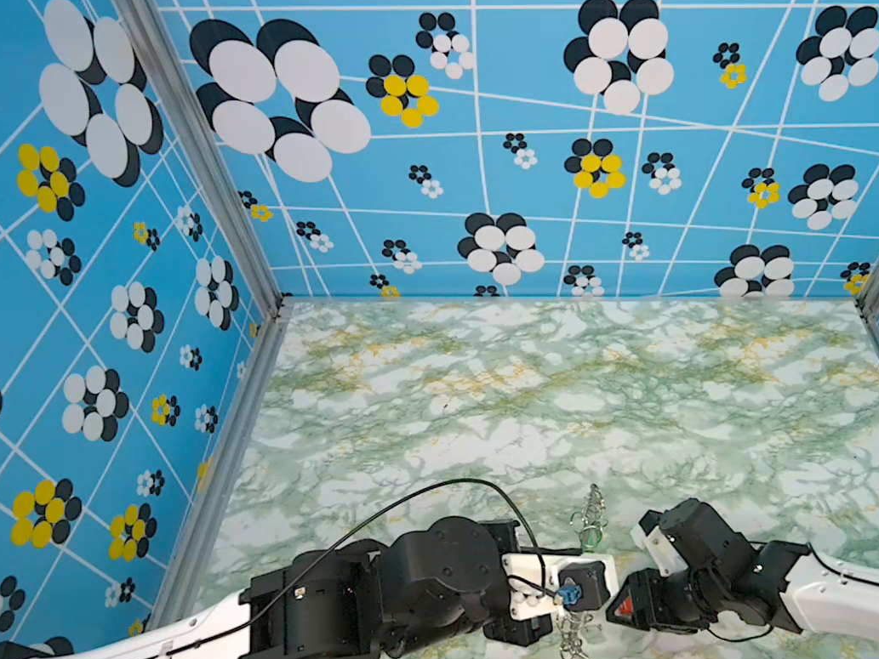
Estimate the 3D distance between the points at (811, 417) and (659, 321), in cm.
31.6
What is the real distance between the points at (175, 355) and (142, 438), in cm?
14.2
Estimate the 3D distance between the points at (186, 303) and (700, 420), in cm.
85.1
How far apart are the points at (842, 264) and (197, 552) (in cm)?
121.4
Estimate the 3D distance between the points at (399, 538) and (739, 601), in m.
0.392
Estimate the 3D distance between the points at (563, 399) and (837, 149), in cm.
60.3
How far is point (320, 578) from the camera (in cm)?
44.7
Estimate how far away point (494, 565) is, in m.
0.437
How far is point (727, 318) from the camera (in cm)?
119.9
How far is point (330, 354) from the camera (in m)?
1.144
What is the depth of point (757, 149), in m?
1.018
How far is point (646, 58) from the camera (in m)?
0.908
